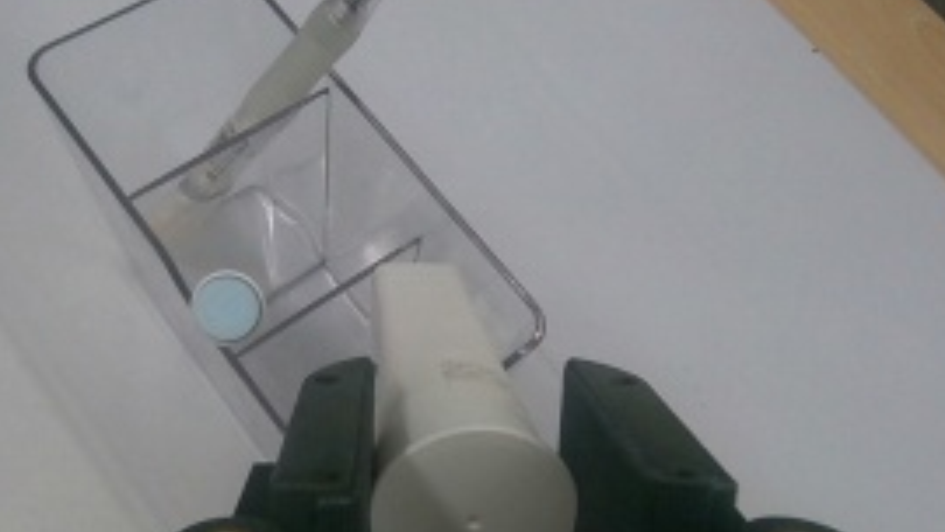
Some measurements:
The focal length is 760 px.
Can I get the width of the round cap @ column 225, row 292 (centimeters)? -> 1.1
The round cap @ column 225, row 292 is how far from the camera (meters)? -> 0.123
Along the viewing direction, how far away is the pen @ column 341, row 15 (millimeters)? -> 168
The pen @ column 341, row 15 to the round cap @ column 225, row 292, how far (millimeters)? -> 81
